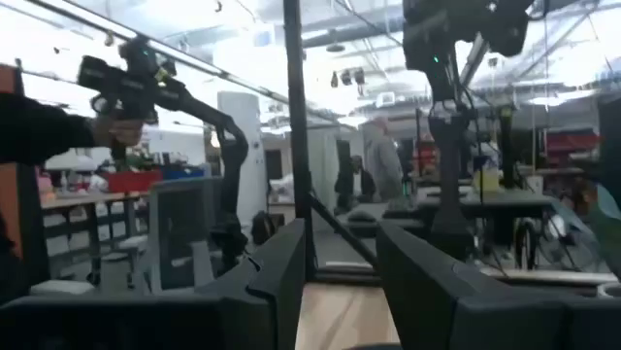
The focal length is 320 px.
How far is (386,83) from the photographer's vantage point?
14.944ft

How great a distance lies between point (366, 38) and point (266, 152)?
218.6 centimetres

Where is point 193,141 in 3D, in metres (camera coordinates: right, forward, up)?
(-1.839, 4.902, 0.559)

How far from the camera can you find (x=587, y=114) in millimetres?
3914

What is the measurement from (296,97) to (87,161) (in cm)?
351.1

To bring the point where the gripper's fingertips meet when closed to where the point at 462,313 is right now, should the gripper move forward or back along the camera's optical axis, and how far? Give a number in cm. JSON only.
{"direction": "back", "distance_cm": 5.4}

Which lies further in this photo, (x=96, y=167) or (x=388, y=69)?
(x=388, y=69)

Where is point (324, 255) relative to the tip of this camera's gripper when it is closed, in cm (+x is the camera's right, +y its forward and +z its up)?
(2.7, 76.2, -19.7)

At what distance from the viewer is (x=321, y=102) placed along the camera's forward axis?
4.712 m

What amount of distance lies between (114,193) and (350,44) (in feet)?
11.600

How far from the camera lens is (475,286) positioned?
61 mm

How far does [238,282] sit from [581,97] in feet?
17.217

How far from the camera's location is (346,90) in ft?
15.269

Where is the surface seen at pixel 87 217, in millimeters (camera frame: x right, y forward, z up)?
(-2545, 3542, -455)

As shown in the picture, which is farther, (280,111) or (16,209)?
(280,111)

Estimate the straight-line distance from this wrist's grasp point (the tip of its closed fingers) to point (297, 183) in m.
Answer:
0.726

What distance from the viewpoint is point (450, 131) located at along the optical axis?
740mm

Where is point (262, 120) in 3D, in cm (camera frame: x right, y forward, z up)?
(-75.4, 487.3, 88.5)

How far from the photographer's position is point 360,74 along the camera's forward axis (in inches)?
181.01

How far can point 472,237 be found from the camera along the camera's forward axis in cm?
69.8

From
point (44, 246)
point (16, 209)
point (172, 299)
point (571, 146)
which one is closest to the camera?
point (172, 299)

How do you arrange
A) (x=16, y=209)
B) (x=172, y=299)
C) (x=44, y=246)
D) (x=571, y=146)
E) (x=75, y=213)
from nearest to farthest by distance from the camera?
1. (x=172, y=299)
2. (x=16, y=209)
3. (x=44, y=246)
4. (x=75, y=213)
5. (x=571, y=146)

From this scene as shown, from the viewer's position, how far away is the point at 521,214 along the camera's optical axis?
1.088m

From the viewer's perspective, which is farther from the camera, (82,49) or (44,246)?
(82,49)

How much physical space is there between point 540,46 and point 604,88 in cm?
91.7

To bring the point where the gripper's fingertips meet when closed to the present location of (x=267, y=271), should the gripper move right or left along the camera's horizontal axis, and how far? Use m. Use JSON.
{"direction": "left", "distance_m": 0.020}

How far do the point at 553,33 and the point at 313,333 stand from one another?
4.959 m
